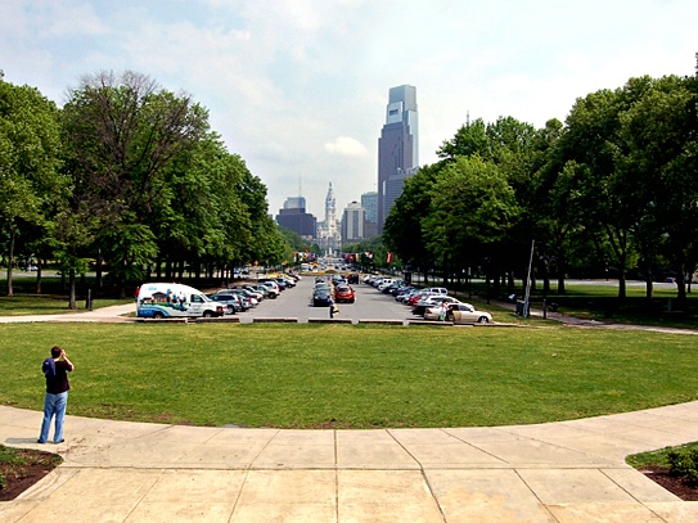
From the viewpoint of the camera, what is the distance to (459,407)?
14.1m

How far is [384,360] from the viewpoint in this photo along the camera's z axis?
20.7 metres

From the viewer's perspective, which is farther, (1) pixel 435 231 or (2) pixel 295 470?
(1) pixel 435 231

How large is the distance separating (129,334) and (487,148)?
5407 cm

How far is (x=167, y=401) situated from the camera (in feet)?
47.6

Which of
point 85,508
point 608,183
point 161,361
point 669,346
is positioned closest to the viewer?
point 85,508

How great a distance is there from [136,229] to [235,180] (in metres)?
16.9

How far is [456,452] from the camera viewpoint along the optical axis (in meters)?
10.8

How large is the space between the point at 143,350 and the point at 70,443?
11.6 metres

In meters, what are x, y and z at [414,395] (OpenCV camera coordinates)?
(1.59, 3.24, 15.42)

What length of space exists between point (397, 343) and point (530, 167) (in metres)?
37.7

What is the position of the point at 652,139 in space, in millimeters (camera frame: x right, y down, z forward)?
(19139, -7712, 40251)

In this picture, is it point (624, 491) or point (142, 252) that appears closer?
point (624, 491)

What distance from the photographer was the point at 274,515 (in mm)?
8138

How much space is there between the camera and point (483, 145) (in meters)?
73.3

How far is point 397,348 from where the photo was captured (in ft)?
77.7

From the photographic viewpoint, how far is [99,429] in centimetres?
1221

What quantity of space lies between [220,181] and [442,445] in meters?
49.3

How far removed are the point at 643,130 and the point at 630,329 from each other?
15.2m

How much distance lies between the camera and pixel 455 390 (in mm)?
16086

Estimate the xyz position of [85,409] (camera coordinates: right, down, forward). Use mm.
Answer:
(-5766, 3233, 13756)

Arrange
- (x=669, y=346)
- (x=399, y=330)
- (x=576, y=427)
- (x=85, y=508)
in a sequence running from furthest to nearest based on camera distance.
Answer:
(x=399, y=330), (x=669, y=346), (x=576, y=427), (x=85, y=508)

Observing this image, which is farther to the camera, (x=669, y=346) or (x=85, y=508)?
(x=669, y=346)
